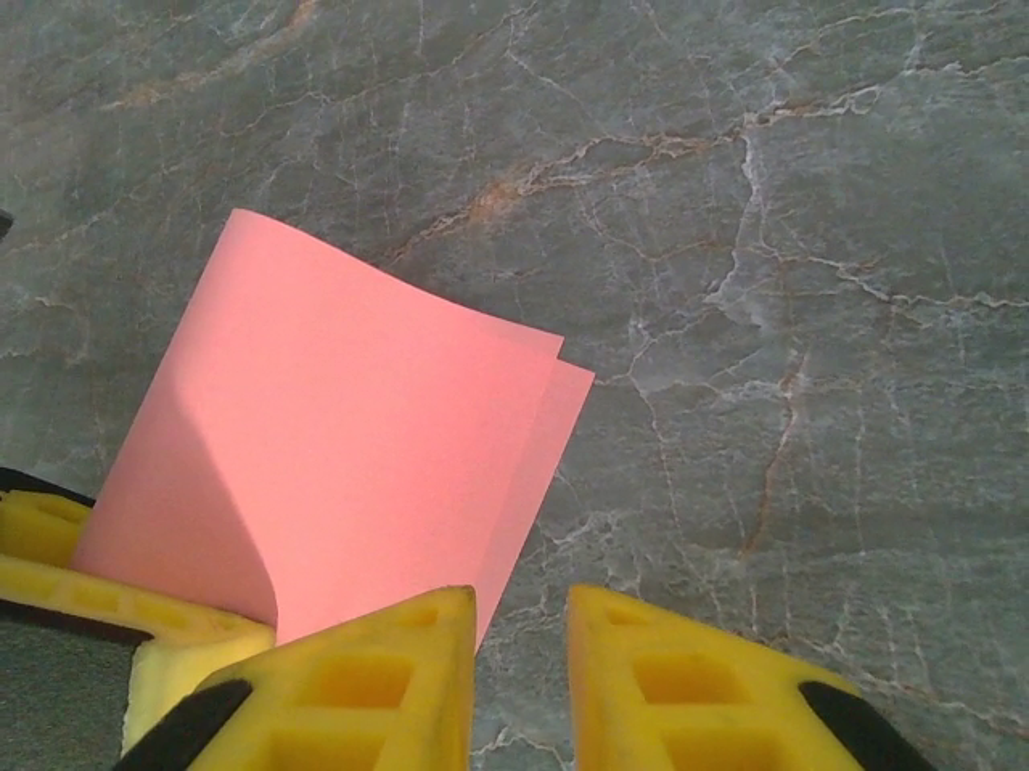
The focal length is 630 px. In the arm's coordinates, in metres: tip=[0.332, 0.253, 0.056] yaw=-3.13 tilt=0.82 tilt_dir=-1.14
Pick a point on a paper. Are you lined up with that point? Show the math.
Paper: at (341, 450)
Where the gripper would land if it went straight down: (601, 601)
Offset right in the image: about -0.054 m
Offset up in the image: about 0.033 m
Image right, in the arm's axes = (cos(yaw), sin(yaw)) = (cos(-3.13), sin(-3.13)) = (-1.000, -0.012)
Image up, in the arm's axes = (-sin(yaw), cos(yaw)) = (0.012, -1.000)
Move = offset right * image right + offset up * image up = -0.054 * (-1.000, -0.012) + 0.033 * (0.012, -1.000) = (0.054, -0.032) m
New position = tip + move = (0.332, 0.253) + (0.054, -0.032) = (0.386, 0.221) m
Length of the move = sqrt(0.054^2 + (-0.032)^2) = 0.063 m
Lined up (within 0.02 m)? 0.063 >= 0.02, so no
